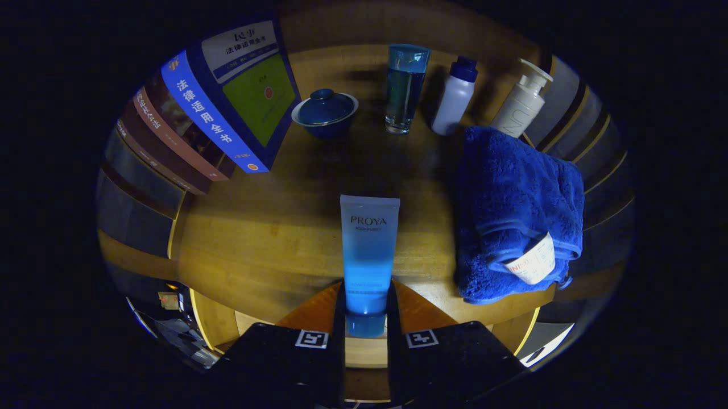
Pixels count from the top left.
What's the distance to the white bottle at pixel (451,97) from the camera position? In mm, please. About 138 mm from the camera.
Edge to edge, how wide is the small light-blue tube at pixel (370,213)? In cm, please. It measures about 3.2 cm.
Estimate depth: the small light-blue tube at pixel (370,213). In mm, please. Close to 109 mm.
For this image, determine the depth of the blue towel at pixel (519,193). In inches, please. Around 3.8 in.
